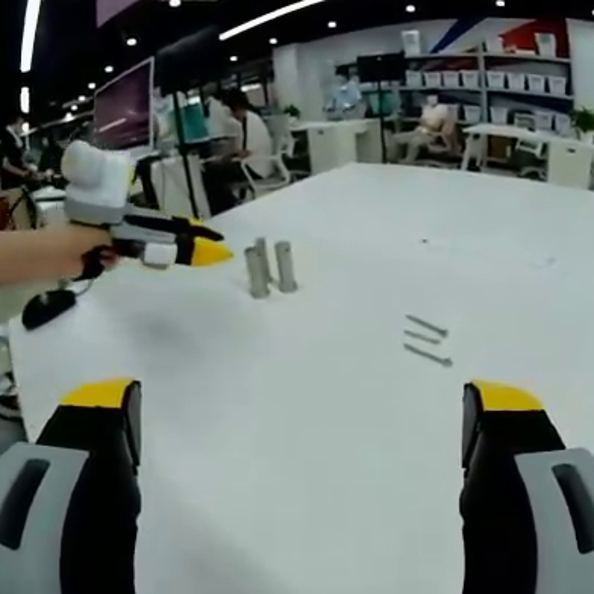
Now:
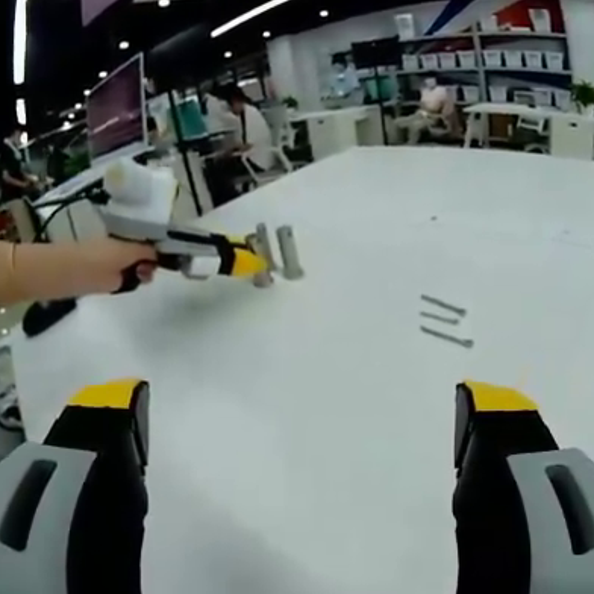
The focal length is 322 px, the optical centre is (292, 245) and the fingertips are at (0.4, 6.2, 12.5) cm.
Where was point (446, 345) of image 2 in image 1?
[427, 363]
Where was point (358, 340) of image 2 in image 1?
[346, 353]
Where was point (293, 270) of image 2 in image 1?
[288, 283]
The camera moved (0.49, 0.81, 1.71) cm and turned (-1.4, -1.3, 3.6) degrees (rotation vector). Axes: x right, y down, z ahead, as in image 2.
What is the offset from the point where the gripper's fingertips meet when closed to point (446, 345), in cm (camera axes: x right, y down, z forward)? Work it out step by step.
Same point in image 1: (427, 363)
Lens distortion: too large to triangulate
Depth ≈ 24.1 cm
Right of the camera ≈ 13.1 cm
Down from the camera ≈ 8.5 cm
Offset = (right, down, depth) − fingertips = (13.1, 8.5, 24.1) − (0.4, 6.2, 12.5) = (12.7, 2.3, 11.6) cm
Would the fingertips close on that exact spot? no
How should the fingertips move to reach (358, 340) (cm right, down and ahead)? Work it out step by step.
Same point in image 1: (346, 353)
Lens distortion: small
Without the rotation = (346, 353) rotated by (1.4, 1.3, -3.6) degrees = (360, 341)
Shift in x = 360 − 358 = 2 px, too small to triangulate
Depth ≈ 27.4 cm
Right of the camera ≈ 5.9 cm
Down from the camera ≈ 8.4 cm
Offset = (right, down, depth) − fingertips = (5.9, 8.4, 27.4) − (0.4, 6.2, 12.5) = (5.5, 2.2, 14.9) cm
Would the fingertips close on that exact spot? no
